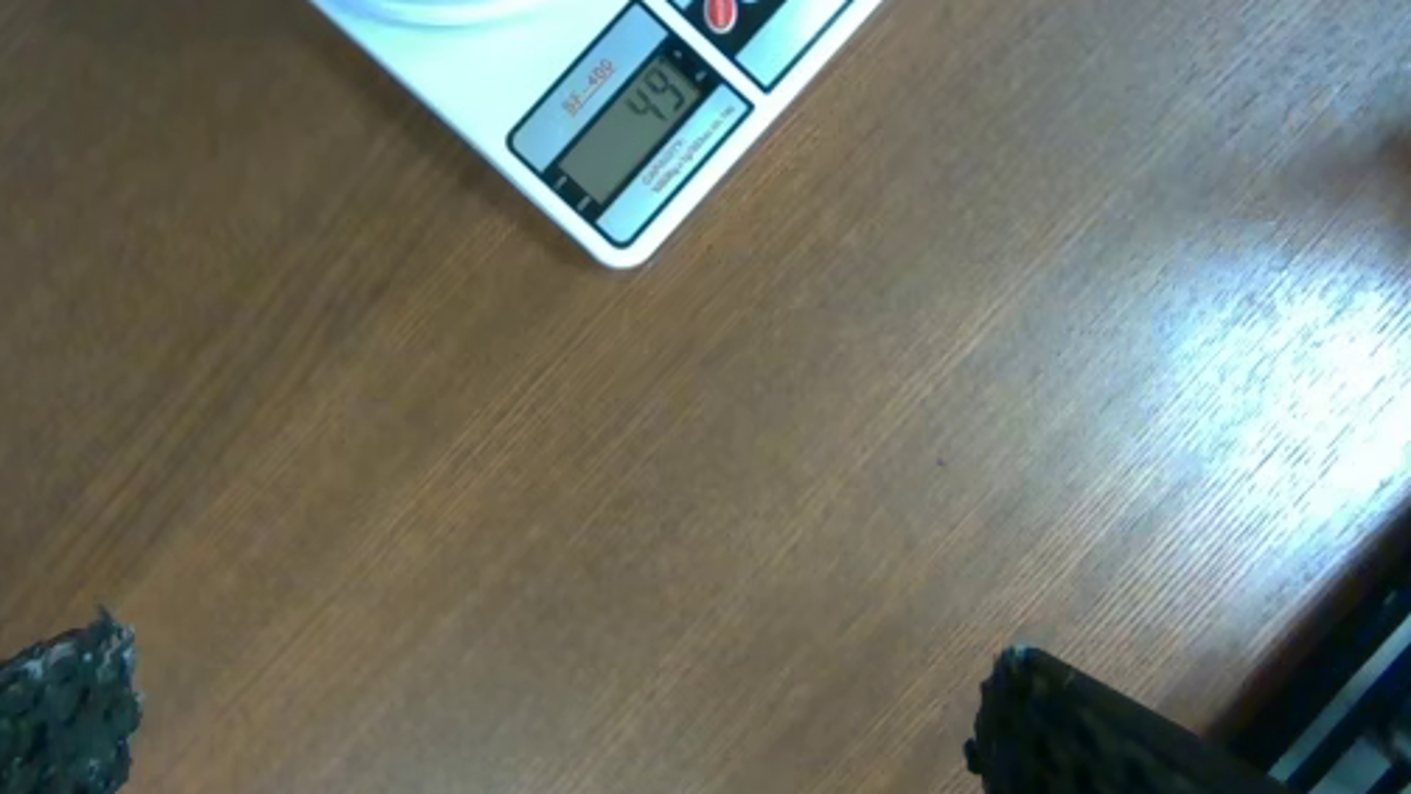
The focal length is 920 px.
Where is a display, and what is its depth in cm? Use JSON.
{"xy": [655, 108], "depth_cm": 31.0}
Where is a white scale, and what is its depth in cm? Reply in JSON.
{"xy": [610, 60], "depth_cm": 30.9}
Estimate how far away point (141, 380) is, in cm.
33.0
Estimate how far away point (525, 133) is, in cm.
30.8
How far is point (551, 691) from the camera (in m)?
0.317
